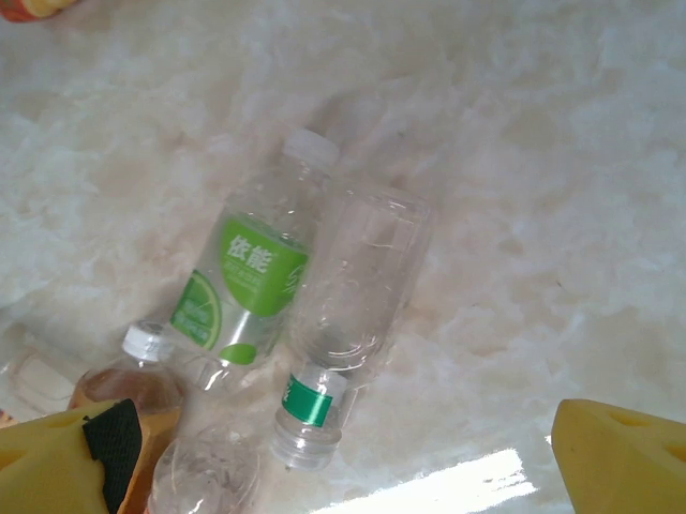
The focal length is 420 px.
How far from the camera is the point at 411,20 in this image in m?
0.273

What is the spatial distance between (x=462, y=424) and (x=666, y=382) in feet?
0.366

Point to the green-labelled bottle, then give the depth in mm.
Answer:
(249,281), 229 mm

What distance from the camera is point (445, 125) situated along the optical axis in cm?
26.4

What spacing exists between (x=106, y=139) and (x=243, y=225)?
0.178m

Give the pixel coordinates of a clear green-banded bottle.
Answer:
[348,311]

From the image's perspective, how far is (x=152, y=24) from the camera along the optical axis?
0.323m

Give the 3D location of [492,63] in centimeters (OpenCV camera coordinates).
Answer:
(9.2, -12.2, 25.9)

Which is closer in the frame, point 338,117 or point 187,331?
point 187,331

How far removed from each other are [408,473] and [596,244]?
17.6cm

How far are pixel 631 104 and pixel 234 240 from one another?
0.238 metres

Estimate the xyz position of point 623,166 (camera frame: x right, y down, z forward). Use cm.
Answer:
(15.9, -5.4, 23.8)

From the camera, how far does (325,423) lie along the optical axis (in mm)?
229

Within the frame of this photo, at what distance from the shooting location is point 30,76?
0.351 metres

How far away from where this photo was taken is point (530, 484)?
0.240 m

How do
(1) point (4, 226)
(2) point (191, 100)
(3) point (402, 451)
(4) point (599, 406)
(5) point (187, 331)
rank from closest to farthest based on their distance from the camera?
(4) point (599, 406) → (5) point (187, 331) → (3) point (402, 451) → (2) point (191, 100) → (1) point (4, 226)

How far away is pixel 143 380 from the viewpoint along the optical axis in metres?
0.269

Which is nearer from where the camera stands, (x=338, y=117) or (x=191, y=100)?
(x=338, y=117)

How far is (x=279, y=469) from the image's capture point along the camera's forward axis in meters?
0.278
